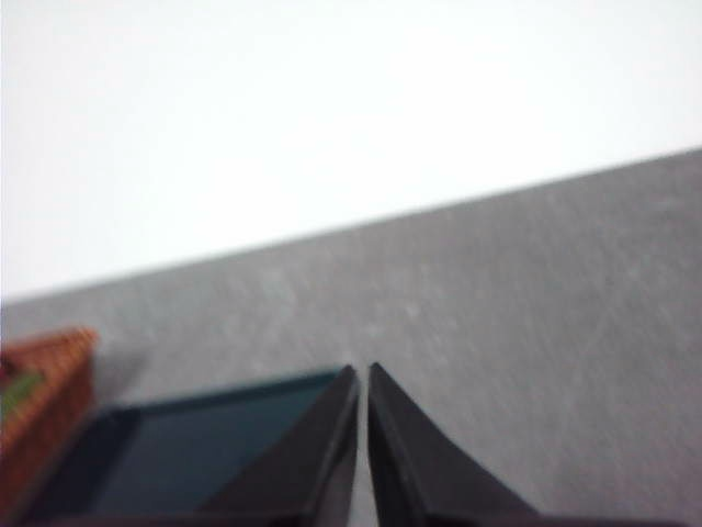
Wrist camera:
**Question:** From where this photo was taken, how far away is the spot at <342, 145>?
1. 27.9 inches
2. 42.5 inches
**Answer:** 1.

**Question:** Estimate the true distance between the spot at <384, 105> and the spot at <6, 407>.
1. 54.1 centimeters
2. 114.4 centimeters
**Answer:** 1.

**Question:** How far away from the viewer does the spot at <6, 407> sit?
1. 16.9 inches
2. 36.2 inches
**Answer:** 1.

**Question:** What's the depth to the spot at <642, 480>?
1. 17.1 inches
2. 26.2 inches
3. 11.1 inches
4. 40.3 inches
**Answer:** 3.

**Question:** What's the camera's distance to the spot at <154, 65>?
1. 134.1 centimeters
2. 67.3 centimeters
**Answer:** 2.

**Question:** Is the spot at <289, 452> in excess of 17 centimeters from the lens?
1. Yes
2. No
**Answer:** 2.

